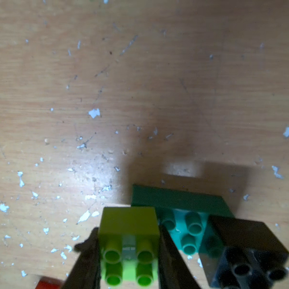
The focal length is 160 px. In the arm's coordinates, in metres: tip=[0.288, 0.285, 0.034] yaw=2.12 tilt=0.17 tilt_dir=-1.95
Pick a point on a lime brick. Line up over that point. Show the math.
Lime brick: pixel (129, 222)
Going straight down, the gripper lands at: (124, 235)
Offset right in the picture ≈ 0.003 m
Offset up in the picture ≈ 0.016 m
Picture right, in the arm's axes = (cos(yaw), sin(yaw)) = (cos(2.12), sin(2.12)) = (-0.522, 0.853)
Picture up, in the arm's axes = (-sin(yaw), cos(yaw)) = (-0.853, -0.522)
Move = offset right × picture right + offset up × picture up = 0.003 × (-0.522, 0.853) + 0.016 × (-0.853, -0.522) = (-0.015, -0.006) m
Goal = tip + move = (0.288, 0.285) + (-0.015, -0.006) = (0.273, 0.279) m
Distance to move = √((-0.015)² + (-0.006)²) = 0.016 m
Lined up before moving (within 0.02 m)? 0.016 < 0.02, so yes
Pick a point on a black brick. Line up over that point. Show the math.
Black brick: pixel (247, 245)
Going straight down, the gripper lands at: (124, 235)
Offset right in the picture ≈ 0.058 m
Offset up in the picture ≈ 0.013 m (as if seen from straight overhead; perspective puts the point's pixel below the landing spot)
Picture right, in the arm's axes = (cos(yaw), sin(yaw)) = (cos(2.12), sin(2.12)) = (-0.522, 0.853)
Picture up, in the arm's axes = (-sin(yaw), cos(yaw)) = (-0.853, -0.522)
Move = offset right × picture right + offset up × picture up = 0.058 × (-0.522, 0.853) + 0.013 × (-0.853, -0.522) = (-0.041, 0.043) m
Goal = tip + move = (0.288, 0.285) + (-0.041, 0.043) = (0.247, 0.328) m
Distance to move = √((-0.041)² + 0.043²) = 0.059 m
Lined up before moving (within 0.02 m)? 0.059 ≥ 0.02, so no
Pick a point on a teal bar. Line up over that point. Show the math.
Teal bar: pixel (178, 200)
Going straight down, the gripper lands at: (124, 235)
Offset right in the picture ≈ 0.032 m
Offset up in the picture ≈ 0.013 m
Picture right, in the arm's axes = (cos(yaw), sin(yaw)) = (cos(2.12), sin(2.12)) = (-0.522, 0.853)
Picture up, in the arm's axes = (-sin(yaw), cos(yaw)) = (-0.853, -0.522)
Move = offset right × picture right + offset up × picture up = 0.032 × (-0.522, 0.853) + 0.013 × (-0.853, -0.522) = (-0.028, 0.021) m
Goal = tip + move = (0.288, 0.285) + (-0.028, 0.021) = (0.260, 0.306) m
Distance to move = √((-0.028)² + 0.021²) = 0.035 m
Lined up before moving (within 0.02 m)? 0.035 ≥ 0.02, so no
